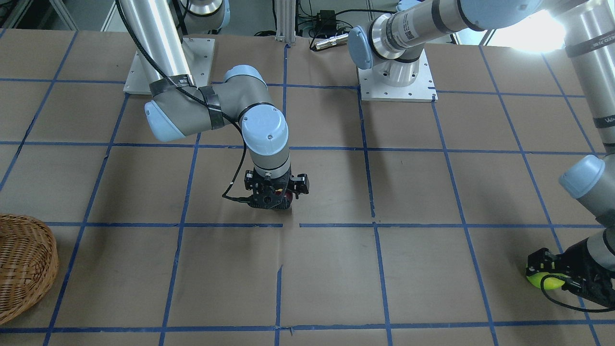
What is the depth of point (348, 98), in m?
1.081
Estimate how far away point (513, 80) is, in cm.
115.6
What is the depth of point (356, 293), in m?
0.775
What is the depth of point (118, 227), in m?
0.832
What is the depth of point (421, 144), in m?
0.999
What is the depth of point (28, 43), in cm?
113.4
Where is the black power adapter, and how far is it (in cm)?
(325, 21), 228.6 cm
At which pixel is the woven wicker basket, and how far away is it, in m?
(29, 256), 0.768 m
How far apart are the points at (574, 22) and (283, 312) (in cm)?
80.3
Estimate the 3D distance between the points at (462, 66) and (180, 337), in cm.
119.1
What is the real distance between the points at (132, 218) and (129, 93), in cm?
42.9
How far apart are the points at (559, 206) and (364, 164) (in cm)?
54.0
